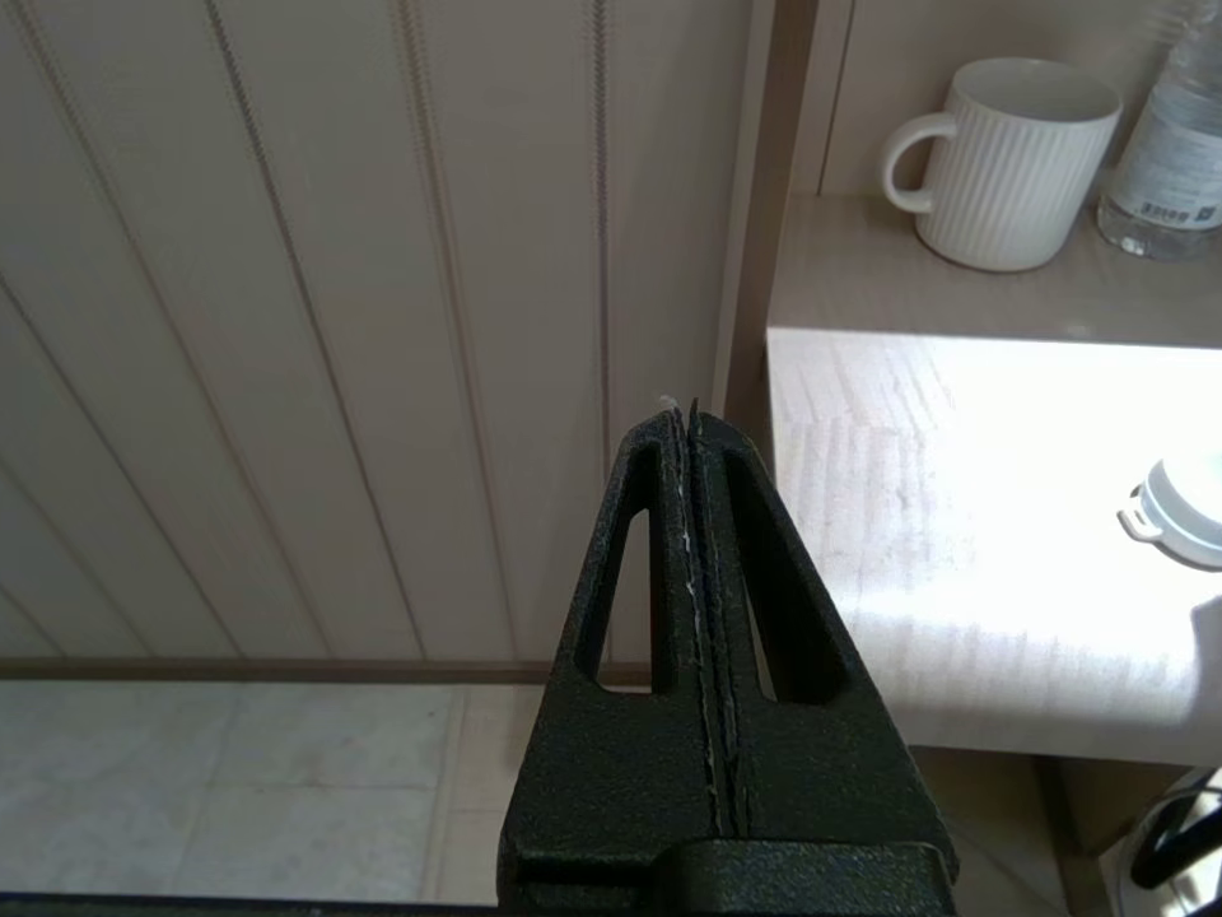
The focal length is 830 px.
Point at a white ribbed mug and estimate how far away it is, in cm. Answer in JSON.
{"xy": [1025, 122], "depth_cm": 43.5}
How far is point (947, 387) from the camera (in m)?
0.43
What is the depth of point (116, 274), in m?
0.67
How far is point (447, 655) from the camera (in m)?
1.07
